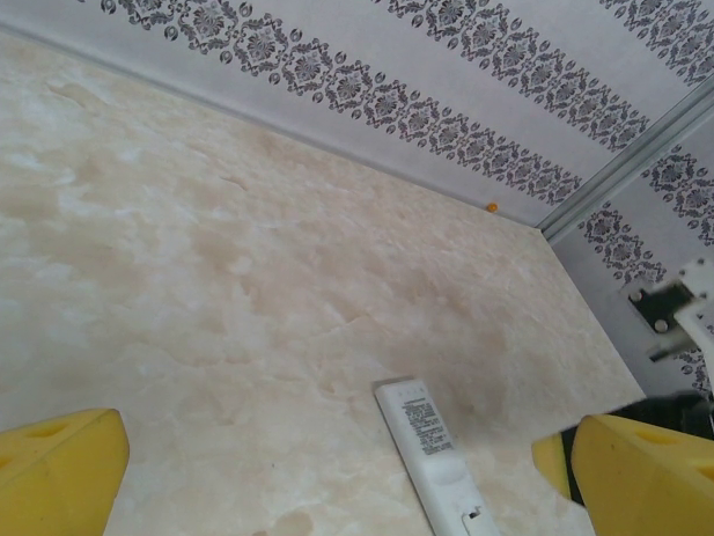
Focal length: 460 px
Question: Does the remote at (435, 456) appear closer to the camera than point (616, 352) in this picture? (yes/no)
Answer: Yes.

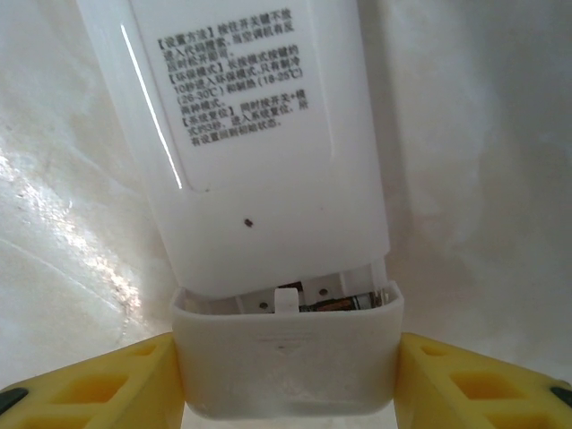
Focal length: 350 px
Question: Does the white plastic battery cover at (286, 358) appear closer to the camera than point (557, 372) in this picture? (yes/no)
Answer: Yes.

